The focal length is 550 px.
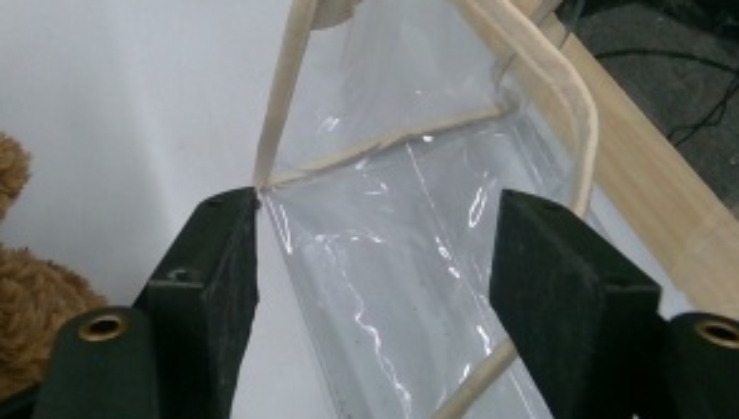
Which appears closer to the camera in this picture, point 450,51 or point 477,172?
point 477,172

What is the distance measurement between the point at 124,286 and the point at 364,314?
143 mm

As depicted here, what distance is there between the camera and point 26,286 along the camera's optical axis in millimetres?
201

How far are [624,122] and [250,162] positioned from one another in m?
0.285

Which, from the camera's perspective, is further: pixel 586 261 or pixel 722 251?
pixel 722 251

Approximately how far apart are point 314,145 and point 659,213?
24.1 cm

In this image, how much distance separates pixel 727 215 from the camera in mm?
401

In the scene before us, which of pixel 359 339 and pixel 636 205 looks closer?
pixel 359 339

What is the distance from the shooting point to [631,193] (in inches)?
15.59

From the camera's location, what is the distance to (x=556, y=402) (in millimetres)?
81

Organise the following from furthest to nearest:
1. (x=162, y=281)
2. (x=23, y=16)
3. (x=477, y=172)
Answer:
(x=23, y=16) → (x=477, y=172) → (x=162, y=281)

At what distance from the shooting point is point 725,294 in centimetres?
36.7

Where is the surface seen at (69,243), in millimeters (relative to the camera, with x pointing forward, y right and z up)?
(327, -187, -21)

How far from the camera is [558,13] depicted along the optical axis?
31.1 cm

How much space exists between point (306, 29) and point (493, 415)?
0.217 metres

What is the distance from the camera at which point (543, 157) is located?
38.5 cm

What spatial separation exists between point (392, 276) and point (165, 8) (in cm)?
28.9

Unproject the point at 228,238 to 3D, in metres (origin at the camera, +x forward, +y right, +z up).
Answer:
(0.081, -0.021, -0.004)

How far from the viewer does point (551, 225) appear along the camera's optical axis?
87mm

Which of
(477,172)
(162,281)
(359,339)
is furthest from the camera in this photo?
(477,172)

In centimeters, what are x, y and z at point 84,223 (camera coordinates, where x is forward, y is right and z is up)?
(33.5, -18.1, -0.9)

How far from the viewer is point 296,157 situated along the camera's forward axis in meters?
0.372

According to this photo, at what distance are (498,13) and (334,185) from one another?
20.3cm
